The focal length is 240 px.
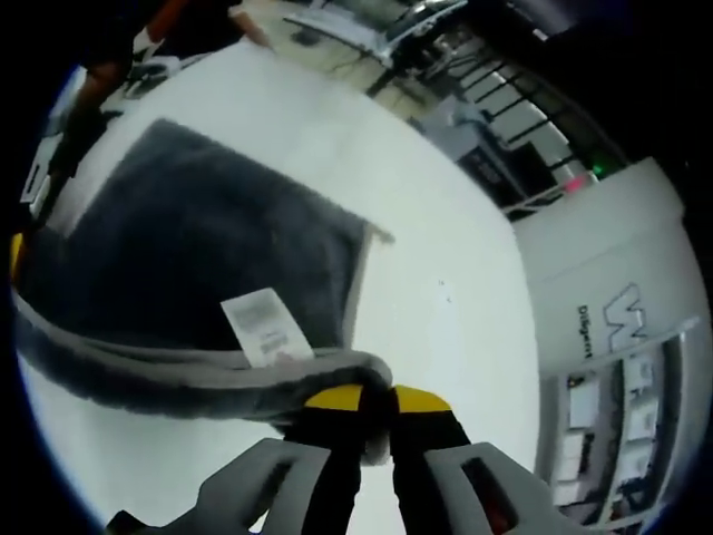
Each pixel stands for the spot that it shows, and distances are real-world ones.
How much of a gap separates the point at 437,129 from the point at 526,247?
1.551 m

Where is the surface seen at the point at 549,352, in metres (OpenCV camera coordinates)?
(1.742, 0.726, 1.736)

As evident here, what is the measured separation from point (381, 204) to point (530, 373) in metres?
0.665

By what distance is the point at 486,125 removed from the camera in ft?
5.868

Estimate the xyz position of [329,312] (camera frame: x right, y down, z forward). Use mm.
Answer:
(-41, 34, 228)

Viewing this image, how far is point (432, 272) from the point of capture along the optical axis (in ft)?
1.235

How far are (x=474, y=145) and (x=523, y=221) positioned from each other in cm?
106.5

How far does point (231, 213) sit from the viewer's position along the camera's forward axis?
0.195m

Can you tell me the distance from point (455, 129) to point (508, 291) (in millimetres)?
1941

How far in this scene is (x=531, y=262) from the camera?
6.769ft

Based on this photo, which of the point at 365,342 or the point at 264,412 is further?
the point at 365,342

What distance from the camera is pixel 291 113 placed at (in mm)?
302

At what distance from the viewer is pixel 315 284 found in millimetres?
229

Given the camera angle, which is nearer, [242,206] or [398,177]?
[242,206]

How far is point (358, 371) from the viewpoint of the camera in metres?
0.109

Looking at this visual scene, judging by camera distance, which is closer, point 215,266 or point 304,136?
point 215,266

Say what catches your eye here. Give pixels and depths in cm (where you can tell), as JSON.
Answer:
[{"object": "towel", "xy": [188, 255], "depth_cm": 16.0}, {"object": "white care label", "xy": [265, 324]}, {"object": "white table", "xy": [446, 268], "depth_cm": 40.9}]

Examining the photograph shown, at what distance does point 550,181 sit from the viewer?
225.1 cm
